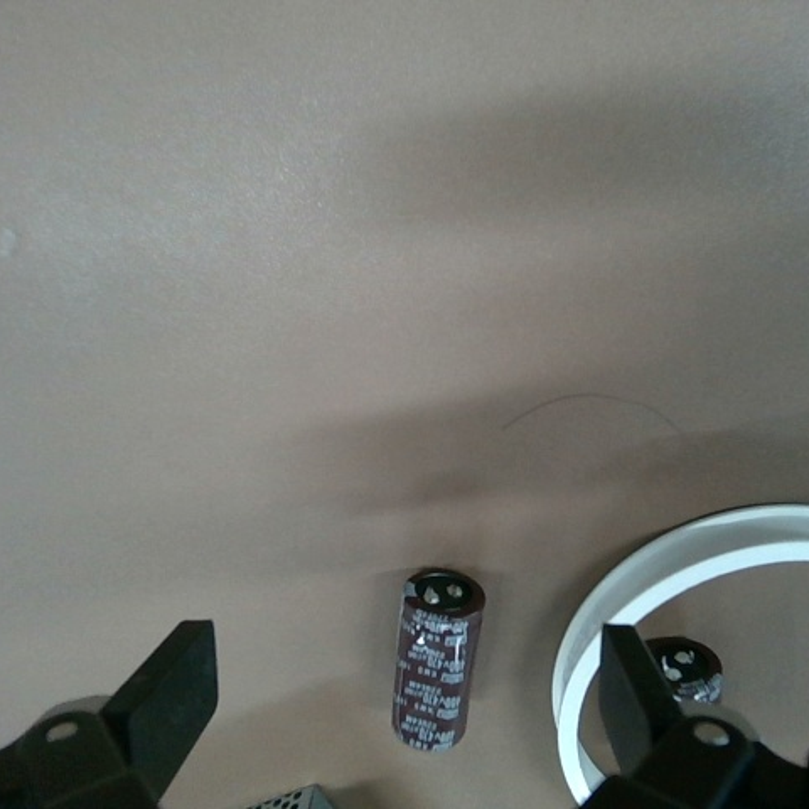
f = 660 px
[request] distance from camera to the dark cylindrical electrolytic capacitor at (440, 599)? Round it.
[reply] Roughly 23 cm from the viewpoint.
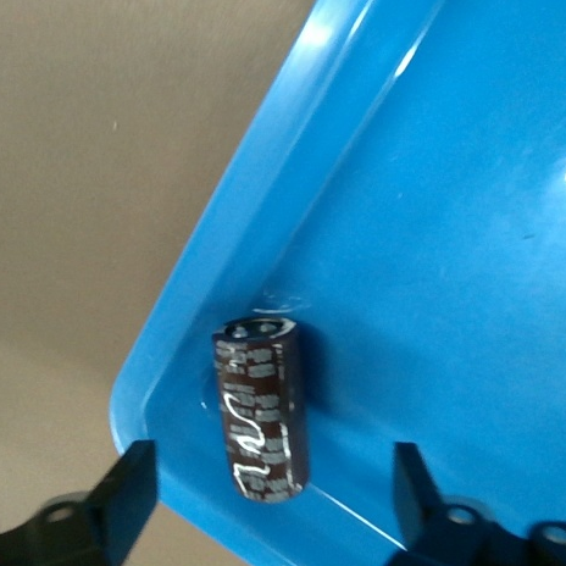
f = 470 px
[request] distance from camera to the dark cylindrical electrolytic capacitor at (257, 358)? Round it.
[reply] Roughly 15 cm from the viewpoint.
